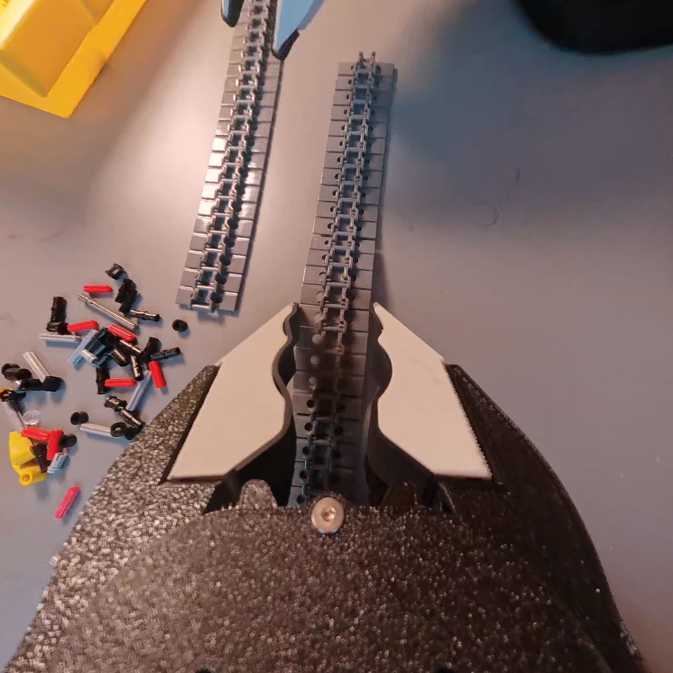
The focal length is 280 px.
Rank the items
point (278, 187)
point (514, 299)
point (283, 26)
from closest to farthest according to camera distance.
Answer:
point (283, 26) < point (514, 299) < point (278, 187)

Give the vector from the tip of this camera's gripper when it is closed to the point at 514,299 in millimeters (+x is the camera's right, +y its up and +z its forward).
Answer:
(101, 7, 8)

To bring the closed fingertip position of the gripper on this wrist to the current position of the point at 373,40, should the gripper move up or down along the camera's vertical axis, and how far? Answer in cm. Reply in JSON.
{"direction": "up", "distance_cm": 19.5}

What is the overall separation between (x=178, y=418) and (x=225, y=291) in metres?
0.11

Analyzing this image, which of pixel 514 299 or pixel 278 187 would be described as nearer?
pixel 514 299

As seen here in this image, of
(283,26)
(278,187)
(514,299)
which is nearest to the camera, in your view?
(283,26)

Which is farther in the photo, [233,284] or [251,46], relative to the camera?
[251,46]

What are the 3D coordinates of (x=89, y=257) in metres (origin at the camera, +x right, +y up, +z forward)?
(-0.162, 0.052, 0.185)

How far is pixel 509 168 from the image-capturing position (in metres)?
0.17

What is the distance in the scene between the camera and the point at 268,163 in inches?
7.45

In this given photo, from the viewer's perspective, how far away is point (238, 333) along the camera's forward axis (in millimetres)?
169

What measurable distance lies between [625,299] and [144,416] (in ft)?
0.91

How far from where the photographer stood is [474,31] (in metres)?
0.20

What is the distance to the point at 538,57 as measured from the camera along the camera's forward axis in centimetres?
18.7

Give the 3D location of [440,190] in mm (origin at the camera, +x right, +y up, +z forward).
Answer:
(65, 91, 176)

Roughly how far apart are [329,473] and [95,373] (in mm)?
152

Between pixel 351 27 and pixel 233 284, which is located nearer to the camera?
pixel 233 284

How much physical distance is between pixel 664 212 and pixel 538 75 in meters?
0.12

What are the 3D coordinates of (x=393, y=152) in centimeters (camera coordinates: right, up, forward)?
(3.7, 11.9, 18.3)

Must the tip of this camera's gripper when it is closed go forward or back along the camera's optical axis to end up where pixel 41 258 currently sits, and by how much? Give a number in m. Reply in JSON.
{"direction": "forward", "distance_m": 0.035}

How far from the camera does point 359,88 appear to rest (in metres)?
0.19

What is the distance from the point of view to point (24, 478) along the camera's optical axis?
15.4 centimetres

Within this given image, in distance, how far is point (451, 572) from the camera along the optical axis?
45 mm

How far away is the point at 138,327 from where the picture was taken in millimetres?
174

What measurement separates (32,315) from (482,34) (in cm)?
35.3

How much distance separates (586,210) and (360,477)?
20.1 centimetres

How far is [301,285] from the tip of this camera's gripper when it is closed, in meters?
0.03
